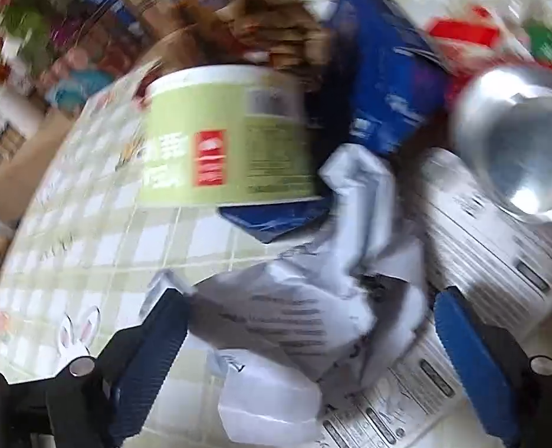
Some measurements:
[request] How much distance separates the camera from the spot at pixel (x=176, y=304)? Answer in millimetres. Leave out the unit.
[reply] 110
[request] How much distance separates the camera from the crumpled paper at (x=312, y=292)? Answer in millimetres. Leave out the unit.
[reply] 136
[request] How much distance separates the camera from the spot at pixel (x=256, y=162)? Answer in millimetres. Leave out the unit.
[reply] 127
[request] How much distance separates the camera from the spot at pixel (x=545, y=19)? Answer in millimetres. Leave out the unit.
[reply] 211
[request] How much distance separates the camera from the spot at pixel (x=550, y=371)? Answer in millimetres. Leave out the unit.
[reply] 61
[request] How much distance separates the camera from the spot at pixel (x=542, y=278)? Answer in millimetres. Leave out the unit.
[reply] 109
